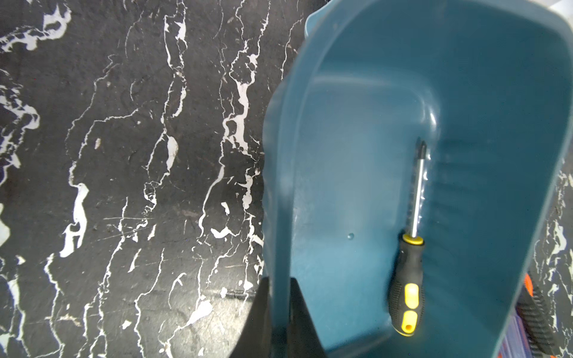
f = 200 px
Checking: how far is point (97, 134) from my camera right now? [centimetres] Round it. 16 cm
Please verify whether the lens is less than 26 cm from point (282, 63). Yes
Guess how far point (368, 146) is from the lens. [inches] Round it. 6 in
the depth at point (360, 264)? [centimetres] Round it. 17 cm
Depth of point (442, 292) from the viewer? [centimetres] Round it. 17 cm
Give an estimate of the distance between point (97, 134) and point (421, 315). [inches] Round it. 12 in
